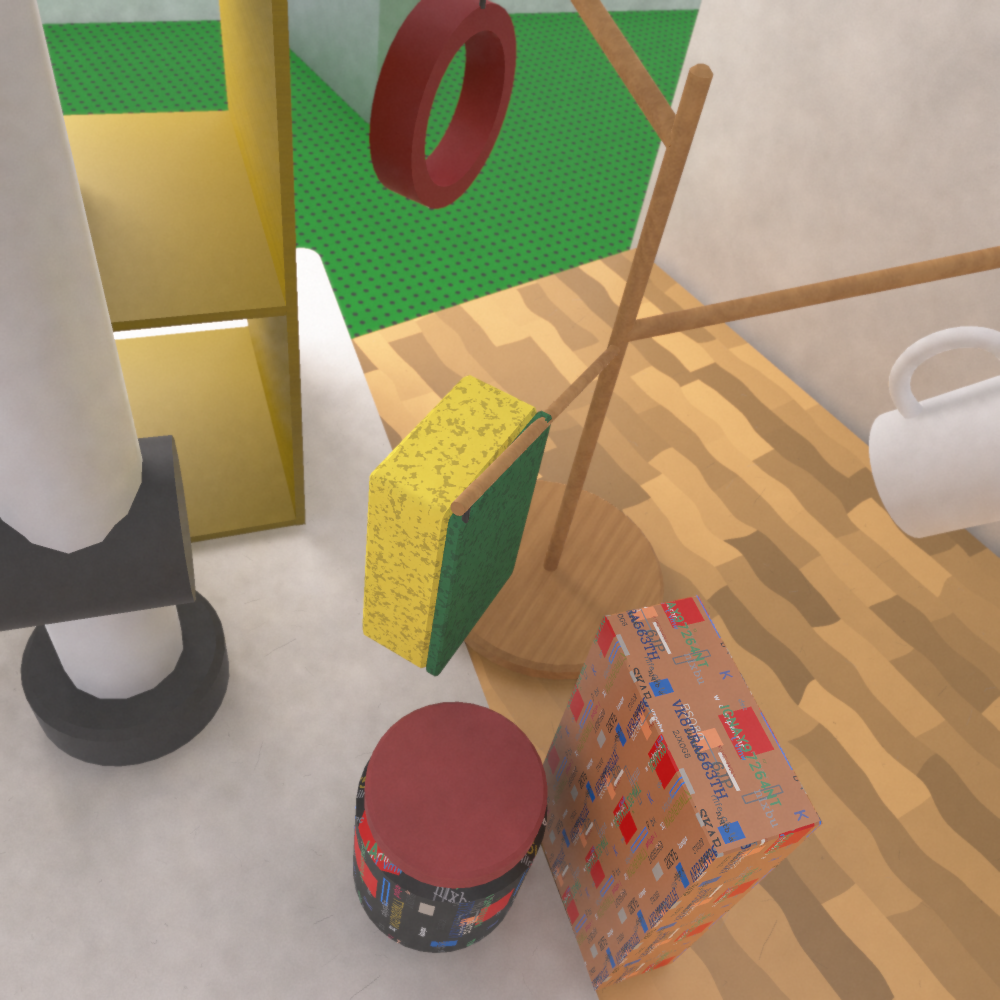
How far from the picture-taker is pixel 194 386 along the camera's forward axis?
0.613 metres

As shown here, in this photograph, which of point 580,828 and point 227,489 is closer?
point 580,828

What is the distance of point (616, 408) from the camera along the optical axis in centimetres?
66.8

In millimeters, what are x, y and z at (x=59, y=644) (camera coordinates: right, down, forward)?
(-194, 64, 405)

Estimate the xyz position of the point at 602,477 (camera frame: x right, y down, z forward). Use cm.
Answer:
(6.9, -1.5, 62.1)

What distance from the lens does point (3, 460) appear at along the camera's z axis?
1.012 ft

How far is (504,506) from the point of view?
1.152 ft

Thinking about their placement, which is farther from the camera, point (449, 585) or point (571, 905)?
point (571, 905)

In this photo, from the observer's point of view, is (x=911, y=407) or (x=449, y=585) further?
(x=911, y=407)

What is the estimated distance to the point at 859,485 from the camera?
0.651 meters

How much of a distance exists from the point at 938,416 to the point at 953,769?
206 millimetres

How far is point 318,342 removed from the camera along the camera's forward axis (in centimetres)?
66.7

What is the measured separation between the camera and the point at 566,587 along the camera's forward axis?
0.539 meters

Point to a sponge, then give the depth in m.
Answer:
(433, 545), 0.326 m

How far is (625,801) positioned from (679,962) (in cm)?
13.8

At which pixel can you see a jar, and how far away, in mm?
[447,825], 353 mm

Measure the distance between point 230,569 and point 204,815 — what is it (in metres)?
0.145

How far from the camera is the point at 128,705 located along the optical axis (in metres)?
0.433

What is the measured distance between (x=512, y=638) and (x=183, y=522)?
20.1 centimetres
